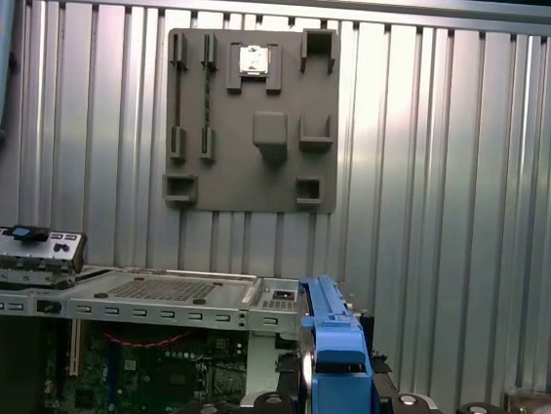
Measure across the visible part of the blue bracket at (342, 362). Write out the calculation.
Actual size ~ 1.9 cm
Endpoints: (315, 365), (369, 361)
Size in the image = sqrt((369 - 315)**2 + (365 - 361)**2) = 54 px
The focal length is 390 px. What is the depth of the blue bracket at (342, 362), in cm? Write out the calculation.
Distance = focal length * actual size / size in the image = 390 * 1.9 / 54 = 13.7 cm
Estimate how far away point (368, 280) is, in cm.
48.0
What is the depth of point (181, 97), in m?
0.46
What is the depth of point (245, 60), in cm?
44.8
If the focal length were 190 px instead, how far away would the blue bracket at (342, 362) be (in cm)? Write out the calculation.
Distance = focal length * actual size / size in the image = 190 * 1.9 / 54 = 6.7 cm
